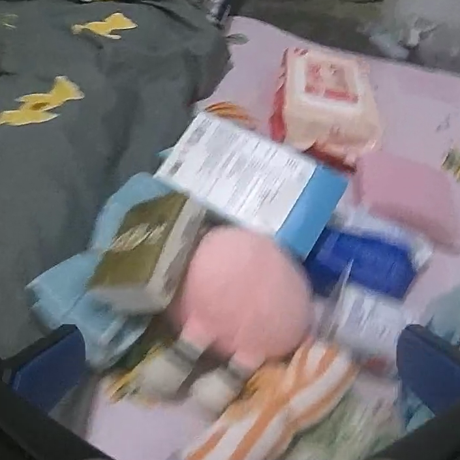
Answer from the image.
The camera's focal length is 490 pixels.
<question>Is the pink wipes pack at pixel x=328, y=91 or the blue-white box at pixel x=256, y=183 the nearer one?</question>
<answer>blue-white box</answer>
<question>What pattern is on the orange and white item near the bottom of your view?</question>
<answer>Stripes</answer>
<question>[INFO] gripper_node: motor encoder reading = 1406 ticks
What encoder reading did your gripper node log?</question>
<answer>1406 ticks</answer>
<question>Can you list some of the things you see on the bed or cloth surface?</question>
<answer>Boxes, soft packs, a pink plush, striped item</answer>
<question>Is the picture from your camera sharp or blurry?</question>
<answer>Somewhat blurry</answer>
